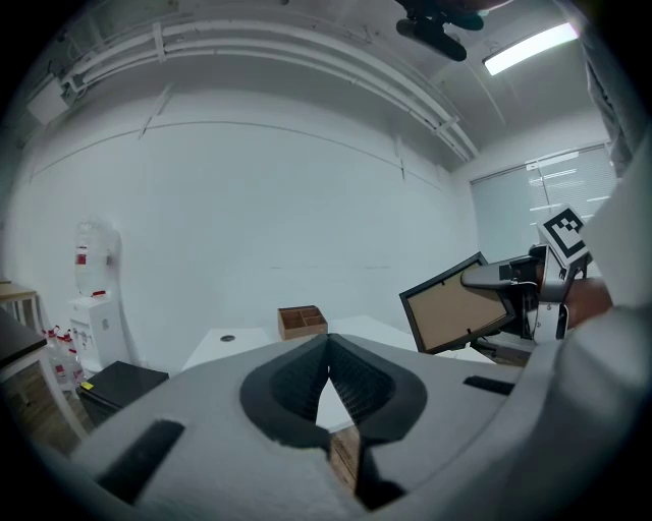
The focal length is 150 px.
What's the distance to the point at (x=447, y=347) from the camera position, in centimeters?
The depth is 17.0 cm.

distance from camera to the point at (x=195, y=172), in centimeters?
76.0 cm.

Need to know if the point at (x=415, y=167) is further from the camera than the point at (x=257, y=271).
Yes.

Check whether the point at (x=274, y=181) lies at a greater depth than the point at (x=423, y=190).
No.

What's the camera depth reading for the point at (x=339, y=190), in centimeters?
It's roughly 116.5 cm from the lens.

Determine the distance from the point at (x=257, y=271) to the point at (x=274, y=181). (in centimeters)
Looks like 62.3 cm.

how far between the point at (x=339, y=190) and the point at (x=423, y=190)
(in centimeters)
Just about 124.0 cm.

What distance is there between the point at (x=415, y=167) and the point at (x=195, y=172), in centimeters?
Roughly 226.7 cm.

